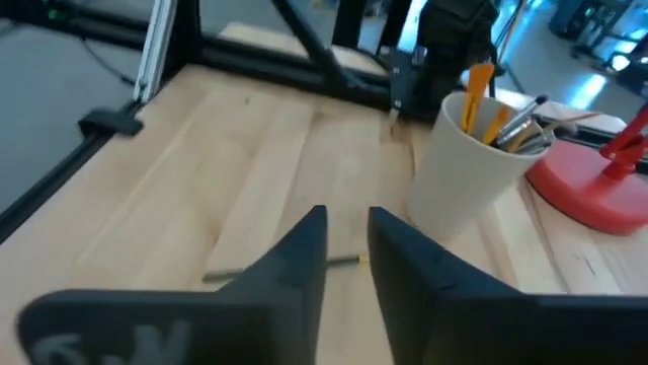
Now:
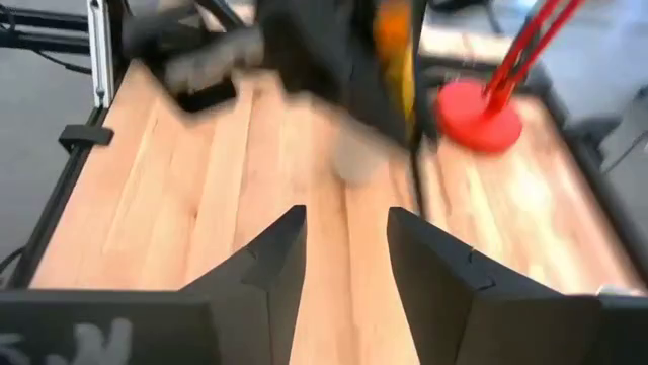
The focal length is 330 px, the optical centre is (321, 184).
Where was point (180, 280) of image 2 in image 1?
hidden
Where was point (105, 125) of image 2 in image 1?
[137, 117]
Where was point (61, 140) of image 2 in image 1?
[81, 123]
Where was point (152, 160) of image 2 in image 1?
[179, 162]
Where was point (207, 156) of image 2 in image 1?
[246, 170]
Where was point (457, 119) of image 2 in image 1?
[563, 180]
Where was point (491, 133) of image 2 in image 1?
[612, 204]
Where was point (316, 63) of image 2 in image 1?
moved
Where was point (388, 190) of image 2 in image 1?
[480, 254]
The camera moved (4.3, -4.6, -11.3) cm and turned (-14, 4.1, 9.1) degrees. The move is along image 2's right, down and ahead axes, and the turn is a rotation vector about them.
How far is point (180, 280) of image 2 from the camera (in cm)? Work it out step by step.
Match in image 1: hidden, so can't triangulate
Estimated depth ≈ 35.0 cm
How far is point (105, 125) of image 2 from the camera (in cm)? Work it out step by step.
Match in image 1: (137, 117)
Lens distortion: small
Corrected for the turn = (137, 117) rotated by (14, -4.1, -9.1) degrees = (73, 59)
Disparity in y = 59 - 125 = -66 px
Pixels from centre = 59 - 184 = -125 px
Depth = (focal length × move down - pixels from centre × move ahead) / disparity = (330 × (-4.6) - (-125) × (-11.3)) / (-66) = (-1518 - 1412.5) / (-66) = -2930.5 / (-66) = 44.4 cm
